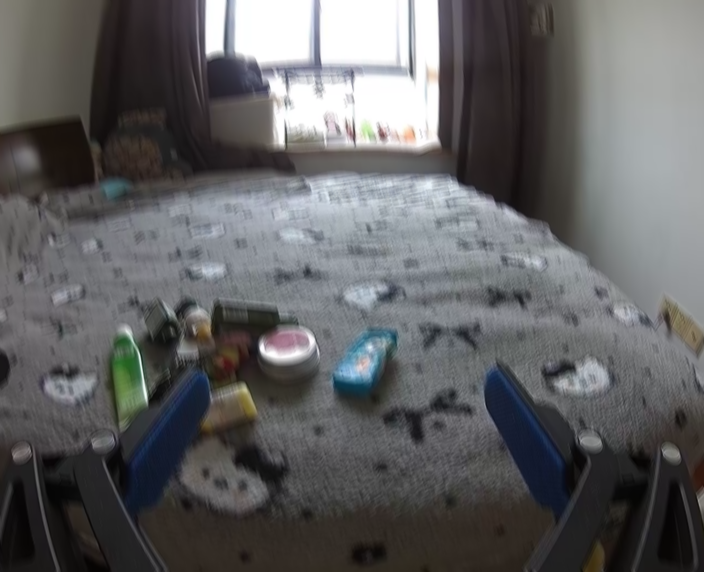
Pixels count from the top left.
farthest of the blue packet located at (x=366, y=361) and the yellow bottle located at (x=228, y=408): the blue packet
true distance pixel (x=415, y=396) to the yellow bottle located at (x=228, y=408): 7 inches
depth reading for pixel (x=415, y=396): 13 inches
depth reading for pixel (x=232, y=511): 8 inches
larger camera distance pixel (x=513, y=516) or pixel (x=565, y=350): pixel (x=565, y=350)
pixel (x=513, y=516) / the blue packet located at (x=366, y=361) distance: 9 inches
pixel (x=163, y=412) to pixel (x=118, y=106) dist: 86 inches
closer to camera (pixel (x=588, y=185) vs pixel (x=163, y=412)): pixel (x=163, y=412)
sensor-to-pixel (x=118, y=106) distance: 56 inches
